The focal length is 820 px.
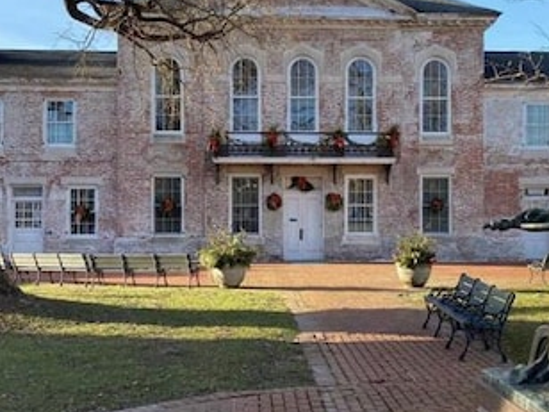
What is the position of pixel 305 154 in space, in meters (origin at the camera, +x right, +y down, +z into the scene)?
(1.12, -1.86, 29.46)

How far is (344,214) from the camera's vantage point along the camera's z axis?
98.8ft

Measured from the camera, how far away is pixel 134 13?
17.1 m

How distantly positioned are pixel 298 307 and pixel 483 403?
37.8 ft

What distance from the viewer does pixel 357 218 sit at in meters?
30.2

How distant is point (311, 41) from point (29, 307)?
19.4m

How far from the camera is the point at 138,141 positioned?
30.2 meters

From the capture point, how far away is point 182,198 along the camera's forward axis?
99.2ft

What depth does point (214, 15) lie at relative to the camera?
1708 cm

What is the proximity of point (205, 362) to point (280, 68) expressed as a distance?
2173 cm

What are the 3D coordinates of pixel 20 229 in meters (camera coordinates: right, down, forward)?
(-9.36, 0.84, 30.78)

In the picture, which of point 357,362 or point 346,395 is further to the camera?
point 357,362

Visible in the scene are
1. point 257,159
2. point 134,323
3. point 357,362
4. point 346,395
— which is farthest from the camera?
point 257,159

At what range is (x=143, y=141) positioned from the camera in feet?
99.1

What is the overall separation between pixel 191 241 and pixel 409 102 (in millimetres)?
9487

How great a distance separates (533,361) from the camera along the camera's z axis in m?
4.07

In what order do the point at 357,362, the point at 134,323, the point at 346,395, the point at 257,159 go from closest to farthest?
the point at 346,395
the point at 357,362
the point at 134,323
the point at 257,159

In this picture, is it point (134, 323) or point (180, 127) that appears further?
point (180, 127)

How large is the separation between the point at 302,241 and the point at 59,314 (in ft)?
56.9

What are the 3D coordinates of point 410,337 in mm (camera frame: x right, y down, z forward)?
(1951, 1881, 11797)

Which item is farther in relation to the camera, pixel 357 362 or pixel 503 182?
pixel 503 182

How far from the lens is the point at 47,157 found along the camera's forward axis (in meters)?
30.6

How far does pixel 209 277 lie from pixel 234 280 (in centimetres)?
407
